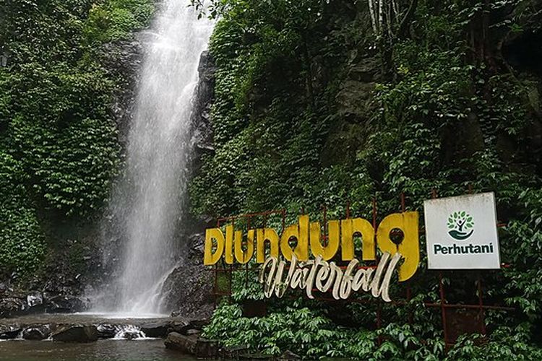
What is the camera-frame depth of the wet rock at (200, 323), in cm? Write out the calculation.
Edges: (189, 322), (210, 319)
Real size across the line of sight ≈ 41.8 cm
Apparent size = √((210 - 189)² + (322 - 319)²) = 21 px
Focal length ≈ 470 px
Depth = focal length · real size / apparent size = 470 · 41.8 / 21 = 935.5 cm
